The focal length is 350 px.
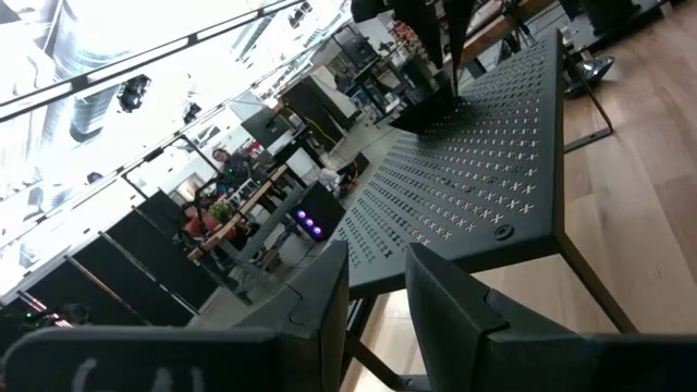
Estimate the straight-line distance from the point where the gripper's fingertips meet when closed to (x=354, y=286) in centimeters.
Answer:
15.2

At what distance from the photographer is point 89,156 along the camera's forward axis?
9.876 ft

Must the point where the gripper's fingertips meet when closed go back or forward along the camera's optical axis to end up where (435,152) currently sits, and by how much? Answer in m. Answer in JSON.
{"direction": "forward", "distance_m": 0.228}

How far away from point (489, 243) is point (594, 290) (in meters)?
0.068

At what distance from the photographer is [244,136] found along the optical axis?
3452mm

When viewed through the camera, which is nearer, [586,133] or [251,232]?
[586,133]

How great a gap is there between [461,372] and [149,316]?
405.7cm

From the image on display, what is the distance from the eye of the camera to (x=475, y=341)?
61 mm

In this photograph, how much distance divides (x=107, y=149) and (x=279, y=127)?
1545 millimetres

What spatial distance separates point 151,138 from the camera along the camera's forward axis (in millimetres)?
3335

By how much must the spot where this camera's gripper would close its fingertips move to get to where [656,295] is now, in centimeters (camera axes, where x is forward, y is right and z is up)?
(12.8, 19.8, -4.6)

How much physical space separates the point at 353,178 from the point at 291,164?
632mm

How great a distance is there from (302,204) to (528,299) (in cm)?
305.4

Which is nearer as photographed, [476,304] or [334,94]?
[476,304]

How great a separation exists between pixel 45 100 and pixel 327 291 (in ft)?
8.959

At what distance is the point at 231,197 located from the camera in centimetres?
337.8

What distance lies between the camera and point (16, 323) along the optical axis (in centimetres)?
284.8

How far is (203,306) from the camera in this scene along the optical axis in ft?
11.688

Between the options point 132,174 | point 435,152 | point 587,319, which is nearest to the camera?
point 587,319

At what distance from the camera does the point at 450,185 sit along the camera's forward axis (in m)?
0.262

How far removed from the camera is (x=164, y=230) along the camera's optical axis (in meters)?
3.412

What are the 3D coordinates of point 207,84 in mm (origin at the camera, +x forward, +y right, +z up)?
(3352, -1373, 1103)

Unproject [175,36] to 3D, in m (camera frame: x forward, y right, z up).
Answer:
(2.661, -1.335, 1.244)

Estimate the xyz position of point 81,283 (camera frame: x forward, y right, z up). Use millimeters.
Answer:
(3235, -2505, -778)

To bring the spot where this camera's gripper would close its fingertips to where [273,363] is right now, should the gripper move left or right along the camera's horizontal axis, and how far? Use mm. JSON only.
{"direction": "left", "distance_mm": 18}

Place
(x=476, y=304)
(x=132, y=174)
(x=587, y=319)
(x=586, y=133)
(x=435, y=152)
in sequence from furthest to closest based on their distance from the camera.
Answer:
(x=132, y=174) > (x=586, y=133) > (x=435, y=152) > (x=587, y=319) > (x=476, y=304)

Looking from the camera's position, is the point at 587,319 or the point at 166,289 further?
the point at 166,289
